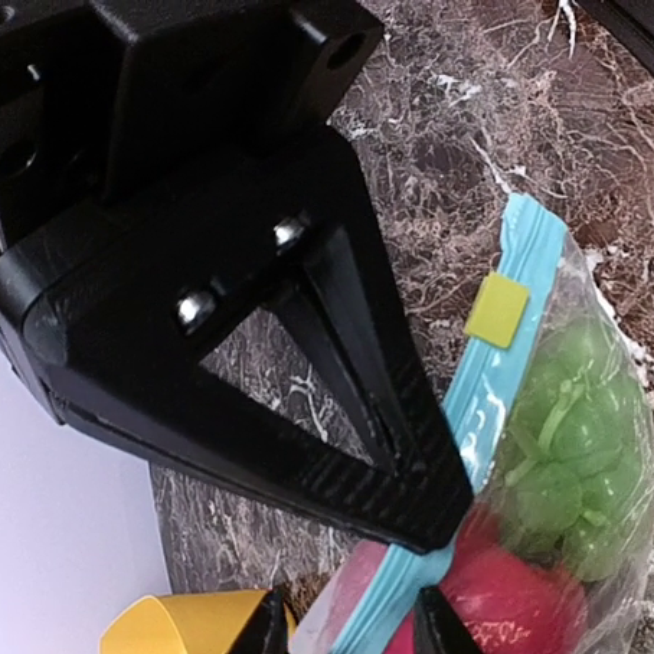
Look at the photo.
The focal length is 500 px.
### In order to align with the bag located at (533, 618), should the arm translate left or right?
right

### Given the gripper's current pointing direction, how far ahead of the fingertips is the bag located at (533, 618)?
0.6 cm

